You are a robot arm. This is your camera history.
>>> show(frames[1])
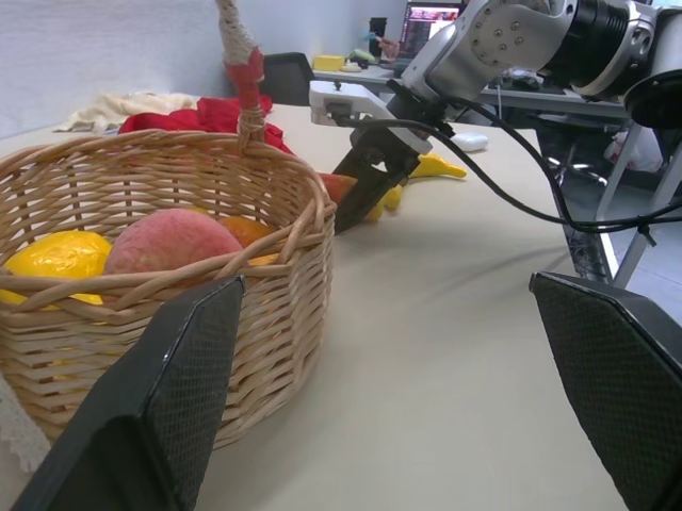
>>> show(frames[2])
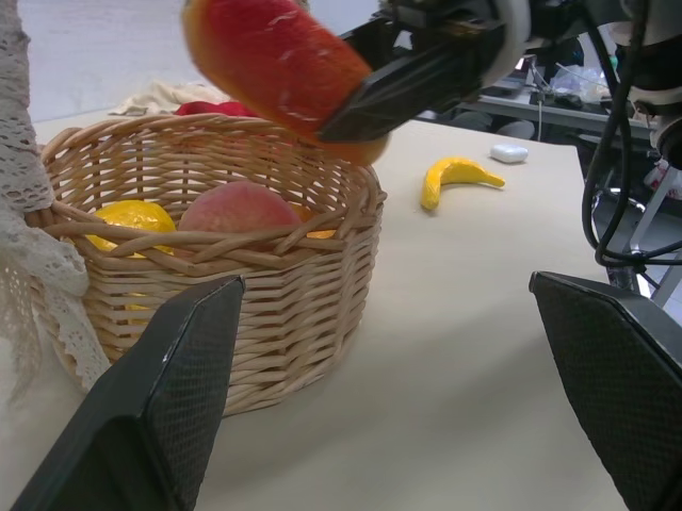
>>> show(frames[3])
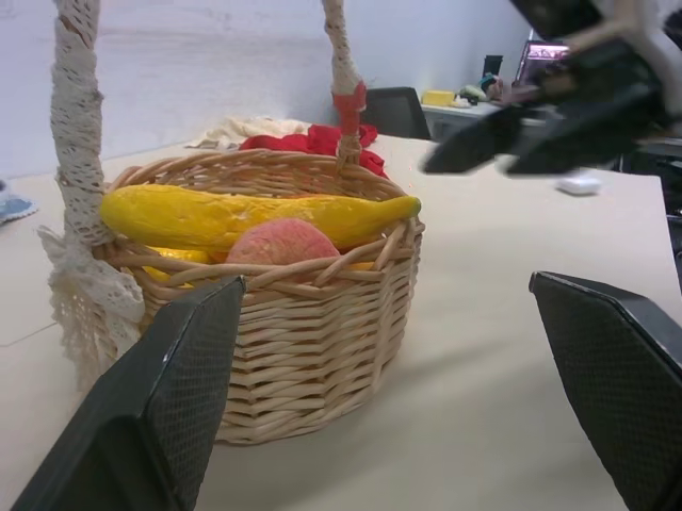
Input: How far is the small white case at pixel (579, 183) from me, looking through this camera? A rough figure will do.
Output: 63cm
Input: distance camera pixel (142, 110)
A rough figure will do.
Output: 77cm
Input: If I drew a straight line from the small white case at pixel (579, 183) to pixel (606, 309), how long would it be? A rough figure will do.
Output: 65cm
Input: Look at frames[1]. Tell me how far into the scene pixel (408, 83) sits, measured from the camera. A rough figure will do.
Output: 35cm
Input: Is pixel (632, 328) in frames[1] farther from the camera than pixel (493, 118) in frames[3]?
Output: no
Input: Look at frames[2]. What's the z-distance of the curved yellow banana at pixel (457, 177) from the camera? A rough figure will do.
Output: 54cm
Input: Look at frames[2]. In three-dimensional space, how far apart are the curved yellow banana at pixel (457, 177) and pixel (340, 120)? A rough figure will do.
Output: 39cm
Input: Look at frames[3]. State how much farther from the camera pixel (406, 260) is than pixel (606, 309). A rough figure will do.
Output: 16cm
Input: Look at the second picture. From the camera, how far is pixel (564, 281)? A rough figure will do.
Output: 9cm
